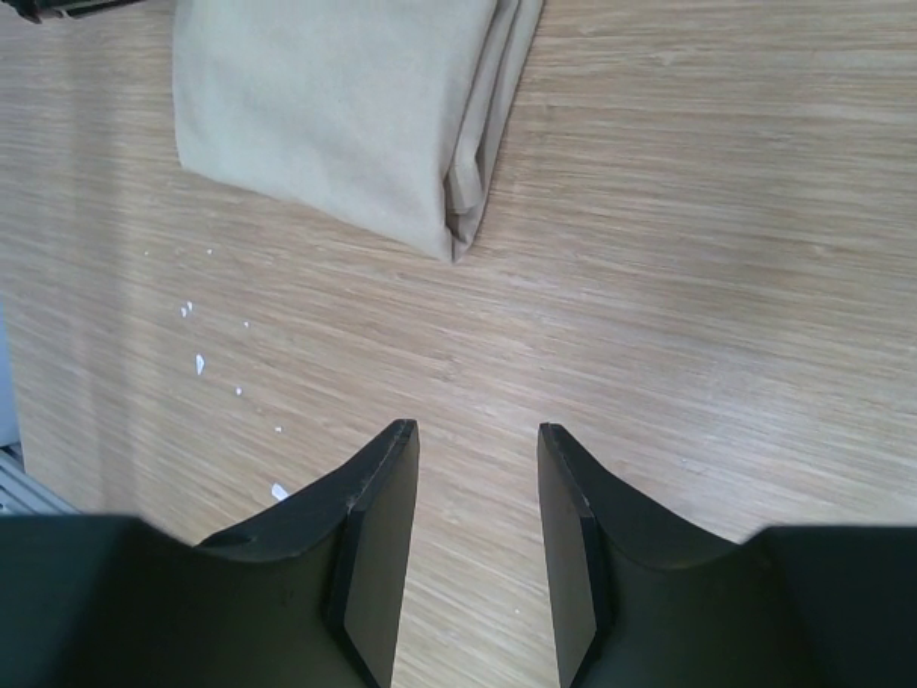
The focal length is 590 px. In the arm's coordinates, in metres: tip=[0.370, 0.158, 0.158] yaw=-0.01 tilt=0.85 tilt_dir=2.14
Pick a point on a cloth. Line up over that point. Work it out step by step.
Cloth: pixel (360, 109)
Where the gripper would land: (646, 352)
Gap right in the image: about -0.134 m
Gap up in the image: about 0.112 m
Image right, in the arm's axes = (cos(yaw), sin(yaw)) = (cos(-0.01), sin(-0.01)) = (1.000, -0.010)
Image up, in the arm's axes = (-sin(yaw), cos(yaw)) = (0.010, 1.000)
Move = gap right * image right + gap up * image up = -0.134 * (1.000, -0.010) + 0.112 * (0.010, 1.000) = (-0.133, 0.113) m
Target = tip + move = (0.370, 0.158) + (-0.133, 0.113) = (0.237, 0.271) m
Distance to move = sqrt((-0.133)^2 + 0.113^2) = 0.175 m
Lined up before moving (within 0.02 m)? 0.175 >= 0.02, so no
